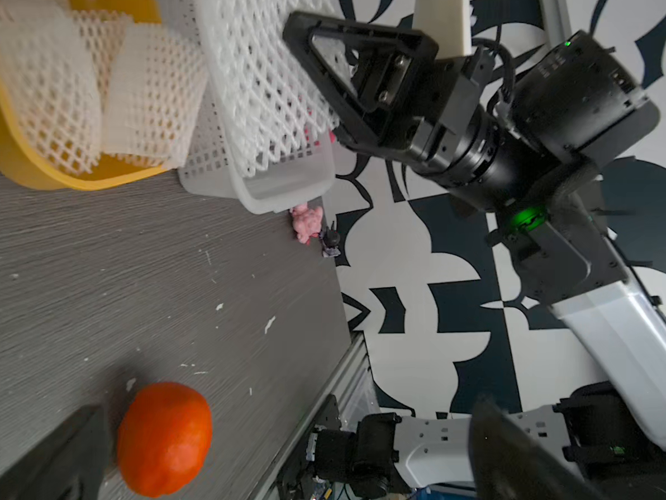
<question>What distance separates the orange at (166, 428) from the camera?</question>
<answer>approximately 28.2 cm</answer>
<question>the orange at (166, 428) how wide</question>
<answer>approximately 7.0 cm</answer>
